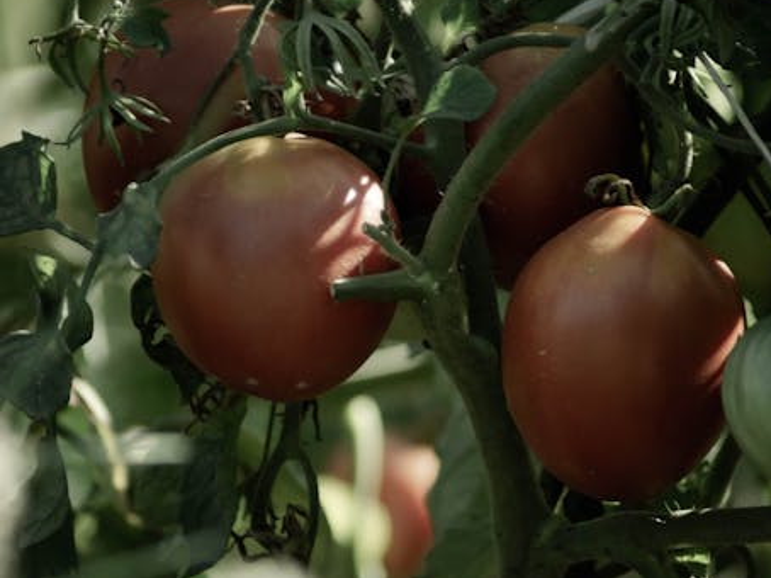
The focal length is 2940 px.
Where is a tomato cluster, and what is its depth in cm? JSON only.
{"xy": [542, 232], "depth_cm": 80.4}
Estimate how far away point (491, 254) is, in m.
0.82
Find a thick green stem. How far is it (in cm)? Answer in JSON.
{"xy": [591, 55], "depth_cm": 71.3}
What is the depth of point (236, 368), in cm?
77.1
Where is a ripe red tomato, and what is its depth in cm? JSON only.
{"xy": [619, 352], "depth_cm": 74.4}
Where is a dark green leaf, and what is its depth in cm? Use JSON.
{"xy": [459, 524], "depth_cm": 100.6}
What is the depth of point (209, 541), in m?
0.79
